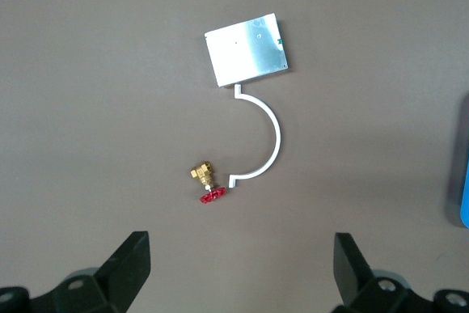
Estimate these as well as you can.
The gripper's remaining advance to be level with the white curved strip is 0.429m.
The approach depth from the fingertips to the silver plate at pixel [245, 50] is about 0.410m.
In the gripper's frame, the silver plate sits relative to its pointing line, up or down, at 0.171m up.
In this image, the white curved strip sits on the gripper's left.
To line up on the white curved strip, the camera view shows the gripper should go up.
